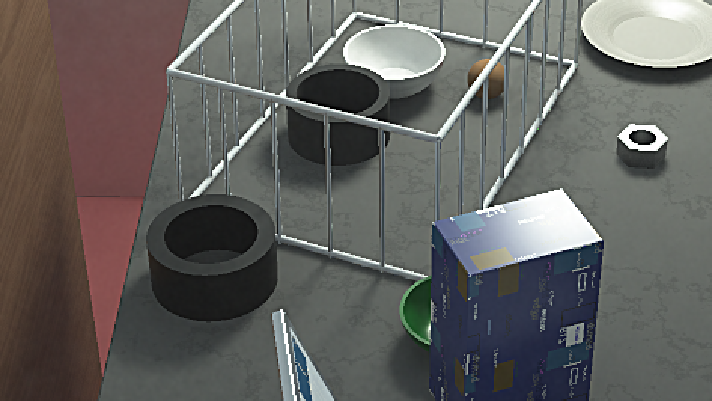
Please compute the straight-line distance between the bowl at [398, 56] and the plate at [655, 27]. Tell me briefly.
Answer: roughly 0.9 ft
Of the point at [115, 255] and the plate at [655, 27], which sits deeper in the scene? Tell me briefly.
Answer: That would be the point at [115, 255].
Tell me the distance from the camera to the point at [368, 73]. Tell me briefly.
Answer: Approximately 5.0 ft.
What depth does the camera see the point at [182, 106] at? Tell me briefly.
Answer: Depth: 5.1 ft.
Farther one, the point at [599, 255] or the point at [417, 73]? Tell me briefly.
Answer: The point at [417, 73] is the farther one.
